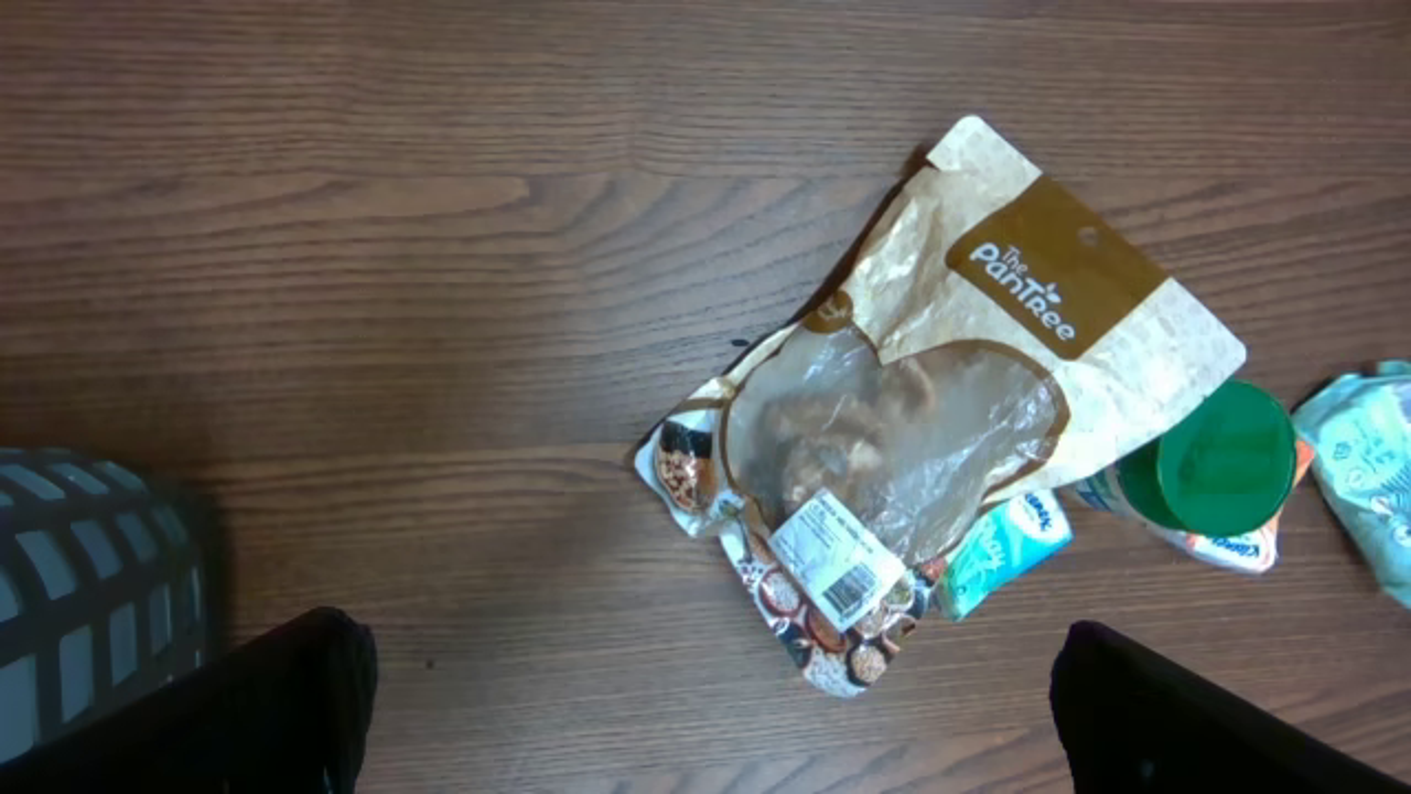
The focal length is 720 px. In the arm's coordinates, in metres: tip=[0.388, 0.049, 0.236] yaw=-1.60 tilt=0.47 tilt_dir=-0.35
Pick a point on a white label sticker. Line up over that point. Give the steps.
White label sticker: pixel (845, 570)
Where the gripper would land: (625, 466)
Gap right in the picture ≈ 0.087 m
Gap up in the picture ≈ -0.036 m
Picture right, in the arm's axes = (cos(yaw), sin(yaw)) = (cos(-1.60), sin(-1.60)) = (-0.029, -1.000)
Picture up, in the arm's axes = (-sin(yaw), cos(yaw)) = (1.000, -0.029)
Move = gap right × picture right + gap up × picture up = 0.087 × (-0.029, -1.000) + (-0.036) × (1.000, -0.029) = (-0.039, -0.086) m
Target = tip + move = (0.388, 0.049) + (-0.039, -0.086) = (0.349, -0.037) m
Distance to move = √((-0.039)² + (-0.086)²) = 0.094 m
Lined up already (within 0.02 m)? 0.094 ≥ 0.02, so no
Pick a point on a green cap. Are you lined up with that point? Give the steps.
Green cap: pixel (1207, 477)
Where the gripper would land: (625, 466)
Gap right in the picture ≈ 0.231 m
Gap up in the picture ≈ 0.002 m
Picture right, in the arm's axes = (cos(yaw), sin(yaw)) = (cos(-1.60), sin(-1.60)) = (-0.029, -1.000)
Picture up, in the arm's axes = (-sin(yaw), cos(yaw)) = (1.000, -0.029)
Move = gap right × picture right + gap up × picture up = 0.231 × (-0.029, -1.000) + 0.002 × (1.000, -0.029) = (-0.005, -0.231) m
Target = tip + move = (0.388, 0.049) + (-0.005, -0.231) = (0.383, -0.182) m
Distance to move = √((-0.005)² + (-0.231)²) = 0.231 m
Lined up (within 0.02 m)? 0.231 ≥ 0.02, so no
